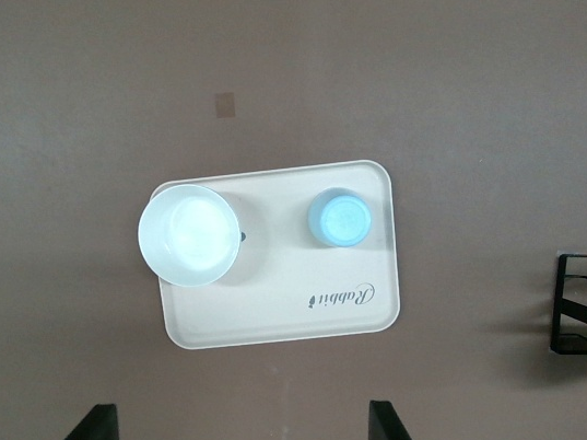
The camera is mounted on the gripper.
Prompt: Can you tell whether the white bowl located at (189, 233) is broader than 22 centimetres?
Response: no

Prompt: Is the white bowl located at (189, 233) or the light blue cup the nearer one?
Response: the light blue cup

